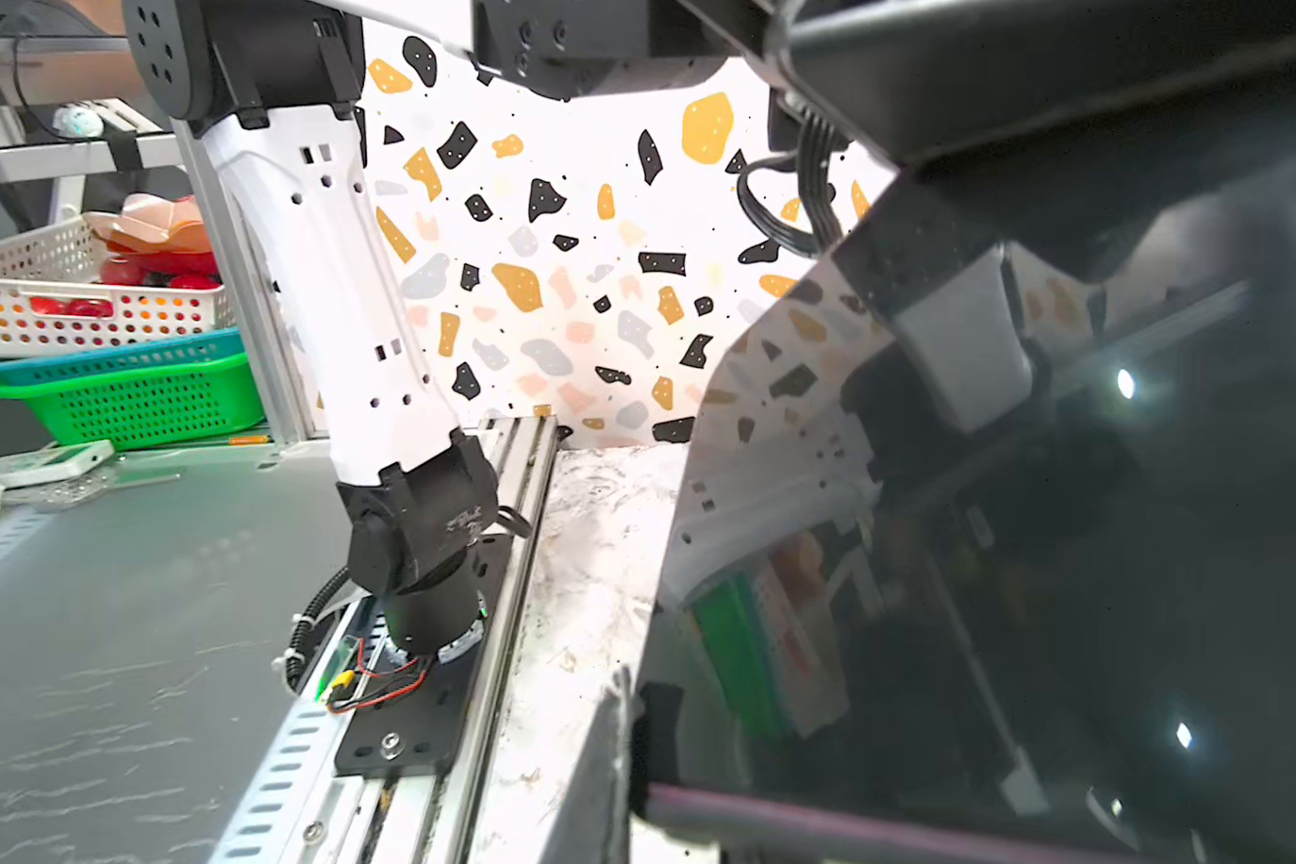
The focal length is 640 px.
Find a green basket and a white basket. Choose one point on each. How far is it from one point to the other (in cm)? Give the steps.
Green basket: at (129, 397), depth ≈ 67.1 cm
White basket: at (35, 303), depth ≈ 63.4 cm
Offset across the image ≈ 10.9 cm
Depth offset = 67.1 - 63.4 = 3.7 cm
Straight-line distance = √(offset across the image² + depth offset²) = √(10.9² + 3.7²) = 11.5 cm
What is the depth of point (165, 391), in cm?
67.7
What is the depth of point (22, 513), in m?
0.614
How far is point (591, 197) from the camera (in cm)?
67.0
